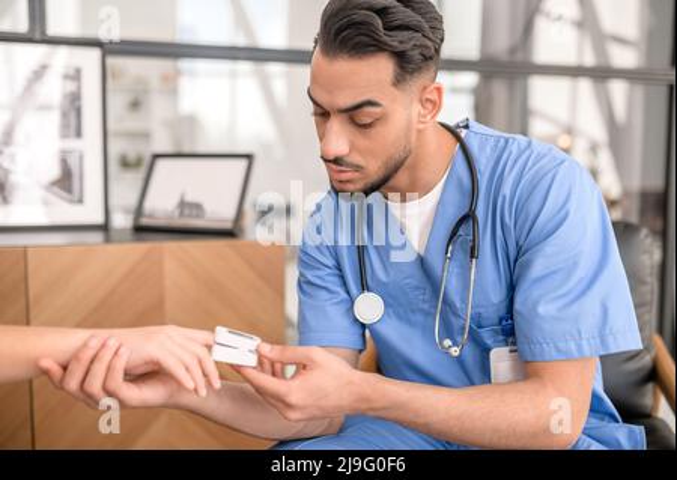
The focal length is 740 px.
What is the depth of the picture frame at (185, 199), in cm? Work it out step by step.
Edges: (139, 196), (245, 195)
Actual size ≈ 16.8 cm
Size in the image = √((245 − 139)² + (196 − 195)²) = 106 px
Distance = focal length × actual size ÷ size in the image = 740 × 16.8 ÷ 106 = 117.3 cm
